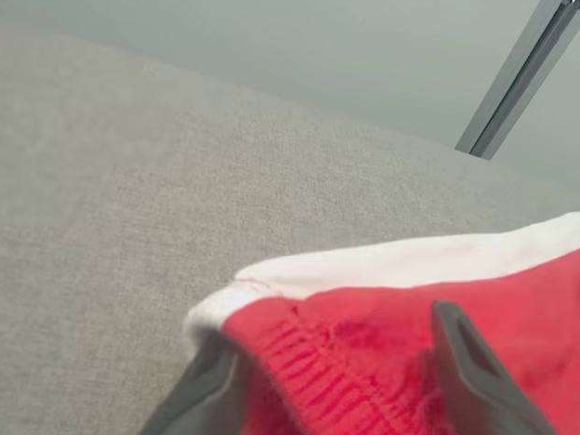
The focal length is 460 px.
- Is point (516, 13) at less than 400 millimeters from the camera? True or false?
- False.
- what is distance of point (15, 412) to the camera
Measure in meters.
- Approximately 0.120 meters.
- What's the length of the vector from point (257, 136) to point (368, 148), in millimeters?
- Approximately 80 millimeters.
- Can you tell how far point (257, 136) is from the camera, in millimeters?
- Approximately 276 millimeters.
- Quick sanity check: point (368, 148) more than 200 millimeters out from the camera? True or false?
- True.
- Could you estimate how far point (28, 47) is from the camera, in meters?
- Approximately 0.284 meters.
